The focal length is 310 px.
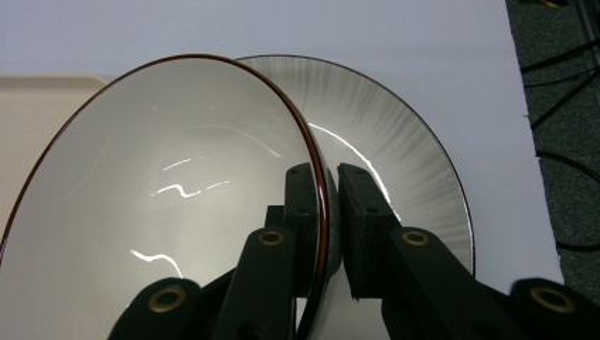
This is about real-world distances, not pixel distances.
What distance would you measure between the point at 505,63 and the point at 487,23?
0.030 meters

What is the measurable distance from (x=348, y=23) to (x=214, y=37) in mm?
91

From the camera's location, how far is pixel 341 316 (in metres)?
0.126

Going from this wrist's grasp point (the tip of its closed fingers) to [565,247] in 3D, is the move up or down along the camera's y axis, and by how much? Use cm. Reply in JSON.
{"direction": "down", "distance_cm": 19.0}

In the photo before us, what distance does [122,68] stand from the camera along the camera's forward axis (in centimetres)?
21.0

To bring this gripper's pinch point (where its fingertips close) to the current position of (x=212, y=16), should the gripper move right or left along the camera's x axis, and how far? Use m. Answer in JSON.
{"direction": "left", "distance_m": 0.070}

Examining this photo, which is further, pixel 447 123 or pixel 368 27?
pixel 368 27

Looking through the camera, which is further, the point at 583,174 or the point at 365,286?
the point at 583,174

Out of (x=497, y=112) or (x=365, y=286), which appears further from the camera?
(x=497, y=112)

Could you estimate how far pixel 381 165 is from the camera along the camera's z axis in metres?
0.154

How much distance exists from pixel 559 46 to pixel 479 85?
1.138 metres

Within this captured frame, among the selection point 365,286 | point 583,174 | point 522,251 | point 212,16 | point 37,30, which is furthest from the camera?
point 583,174

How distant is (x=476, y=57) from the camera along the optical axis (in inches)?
6.95

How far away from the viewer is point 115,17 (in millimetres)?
231

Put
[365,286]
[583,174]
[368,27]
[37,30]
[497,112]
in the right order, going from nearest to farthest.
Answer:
1. [365,286]
2. [497,112]
3. [368,27]
4. [37,30]
5. [583,174]

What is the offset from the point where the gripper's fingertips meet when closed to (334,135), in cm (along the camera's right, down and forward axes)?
(1.0, -2.5, 5.2)

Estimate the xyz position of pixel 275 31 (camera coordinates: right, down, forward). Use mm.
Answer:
(-16, -91, 203)

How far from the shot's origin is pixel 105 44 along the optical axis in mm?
221

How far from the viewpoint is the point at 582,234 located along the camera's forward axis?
77.9 cm

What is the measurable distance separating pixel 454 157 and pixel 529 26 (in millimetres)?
1195

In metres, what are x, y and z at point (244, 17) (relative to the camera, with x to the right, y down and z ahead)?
(-0.038, -0.105, 0.212)

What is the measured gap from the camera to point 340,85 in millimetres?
158

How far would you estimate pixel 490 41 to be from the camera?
0.179 meters

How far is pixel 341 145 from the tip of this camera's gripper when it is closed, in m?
0.056

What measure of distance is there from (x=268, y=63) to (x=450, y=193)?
0.110 m

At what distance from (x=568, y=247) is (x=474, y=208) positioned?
0.882 metres

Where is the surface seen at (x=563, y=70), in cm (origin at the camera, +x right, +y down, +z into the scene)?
(81.6, -30.7, 94.3)
